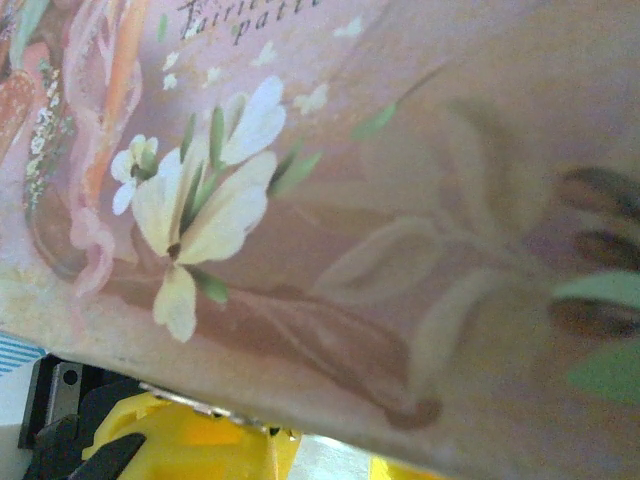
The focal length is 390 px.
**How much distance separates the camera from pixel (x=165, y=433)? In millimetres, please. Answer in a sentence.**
The estimated depth of pixel (x=165, y=433) from the camera is 63 millimetres.

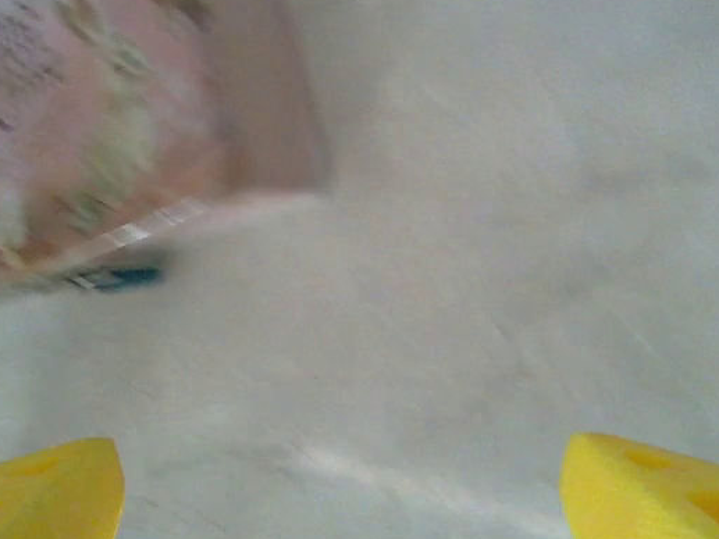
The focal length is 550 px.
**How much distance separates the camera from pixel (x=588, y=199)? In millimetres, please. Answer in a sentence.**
The estimated depth of pixel (x=588, y=199) from the camera is 213 millimetres.

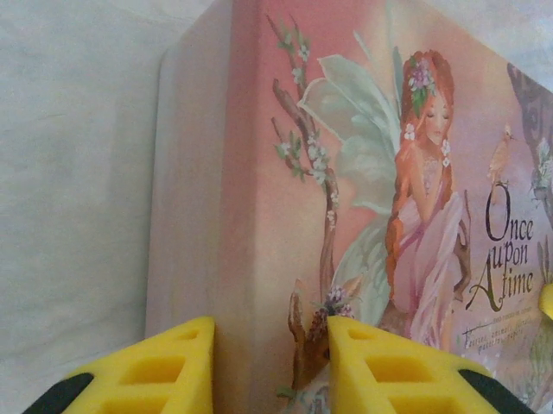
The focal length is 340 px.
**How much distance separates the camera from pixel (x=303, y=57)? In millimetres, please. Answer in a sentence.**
The estimated depth of pixel (x=303, y=57) from the camera is 81 millimetres.

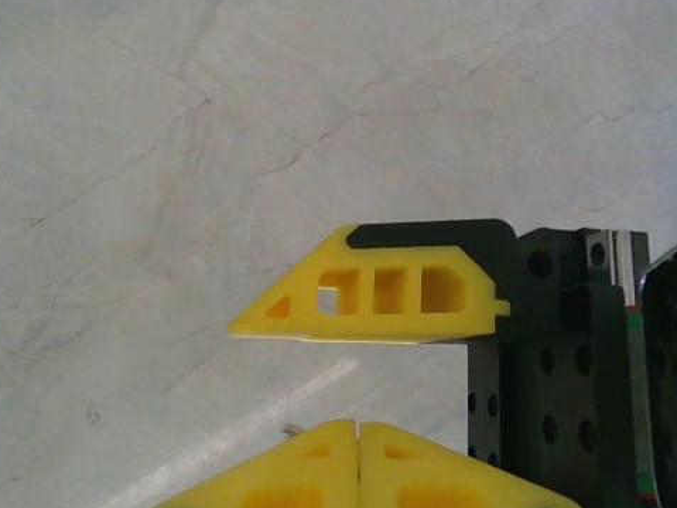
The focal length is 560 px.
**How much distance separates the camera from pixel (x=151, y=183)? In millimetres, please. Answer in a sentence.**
The estimated depth of pixel (x=151, y=183) from the camera is 269 millimetres.

